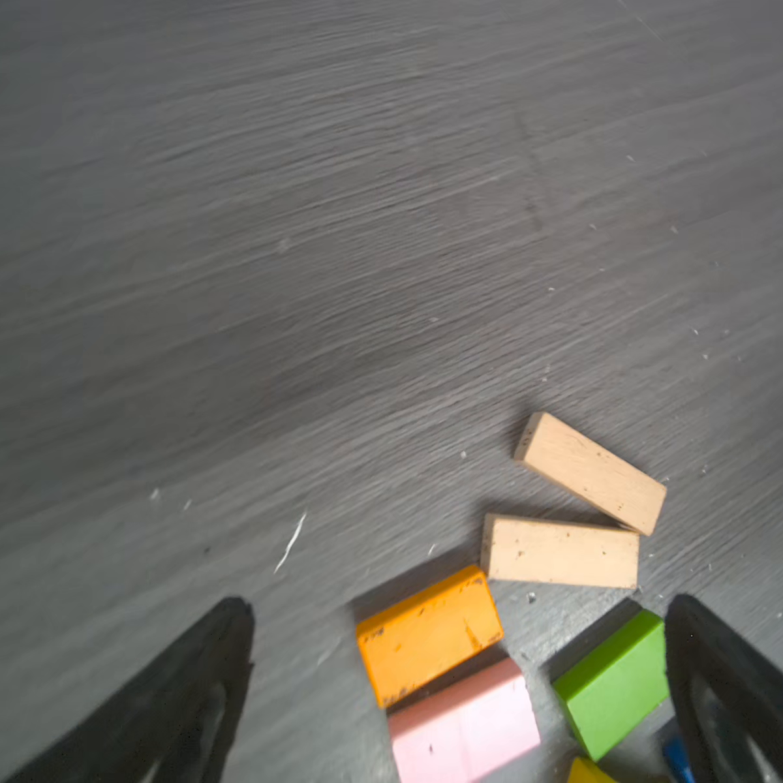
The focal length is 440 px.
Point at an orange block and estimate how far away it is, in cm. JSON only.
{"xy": [429, 633], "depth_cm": 18.2}
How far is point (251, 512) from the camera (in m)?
0.18
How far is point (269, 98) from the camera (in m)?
0.21
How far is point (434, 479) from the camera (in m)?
0.20
